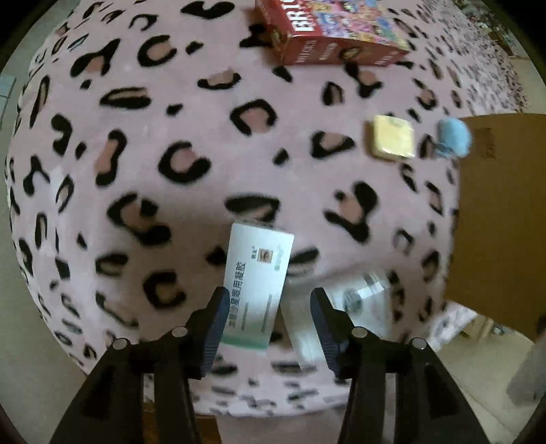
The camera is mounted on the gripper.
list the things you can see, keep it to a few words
gripper, spotted cloth, red box, white-and-green labelled item, clear item, small yellow and blue pieces, brown panel

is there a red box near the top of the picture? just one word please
yes

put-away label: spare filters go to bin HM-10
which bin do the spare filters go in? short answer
bin HM-10

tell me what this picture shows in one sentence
a black two-fingered gripper hovers over a spotted pink cloth with a few small objects scattered on it.

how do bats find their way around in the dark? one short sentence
most bats make high-pitched calls and listen for the echoes.

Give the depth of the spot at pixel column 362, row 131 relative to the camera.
The depth is 14.6 cm.

